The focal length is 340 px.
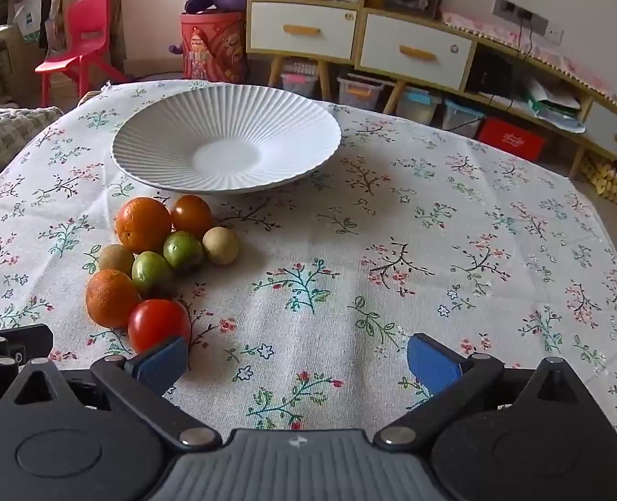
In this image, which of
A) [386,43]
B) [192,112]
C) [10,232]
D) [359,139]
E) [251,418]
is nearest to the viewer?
[251,418]

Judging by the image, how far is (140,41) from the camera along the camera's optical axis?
1286mm

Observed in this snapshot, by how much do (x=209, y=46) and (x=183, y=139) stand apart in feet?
3.272

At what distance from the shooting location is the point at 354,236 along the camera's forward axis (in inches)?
10.23

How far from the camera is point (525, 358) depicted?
0.199m

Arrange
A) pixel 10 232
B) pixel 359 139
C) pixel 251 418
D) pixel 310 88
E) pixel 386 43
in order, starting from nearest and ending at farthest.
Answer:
pixel 251 418, pixel 10 232, pixel 359 139, pixel 386 43, pixel 310 88

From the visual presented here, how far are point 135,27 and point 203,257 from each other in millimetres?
1679

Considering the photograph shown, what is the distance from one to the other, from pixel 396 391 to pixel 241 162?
237 millimetres

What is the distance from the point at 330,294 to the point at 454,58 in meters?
1.077

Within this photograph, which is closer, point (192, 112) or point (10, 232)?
point (10, 232)

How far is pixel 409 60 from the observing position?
0.973m

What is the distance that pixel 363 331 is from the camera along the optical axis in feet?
0.667

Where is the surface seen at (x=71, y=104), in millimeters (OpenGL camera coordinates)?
(-1058, 668, -1157)

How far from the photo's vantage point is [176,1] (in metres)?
1.135

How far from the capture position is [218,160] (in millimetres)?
307

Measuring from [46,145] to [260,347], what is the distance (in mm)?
367

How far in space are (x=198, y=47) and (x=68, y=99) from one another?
2.417 ft

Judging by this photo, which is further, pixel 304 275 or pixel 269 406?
pixel 304 275

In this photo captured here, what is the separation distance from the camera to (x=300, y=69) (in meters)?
1.118

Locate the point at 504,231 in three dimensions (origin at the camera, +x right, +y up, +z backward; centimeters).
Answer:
(19.3, 1.9, -29.5)

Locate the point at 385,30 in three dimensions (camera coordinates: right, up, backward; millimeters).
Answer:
(252, 710, -914)

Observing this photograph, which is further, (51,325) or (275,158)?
(275,158)

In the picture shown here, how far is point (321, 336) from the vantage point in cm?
19.7
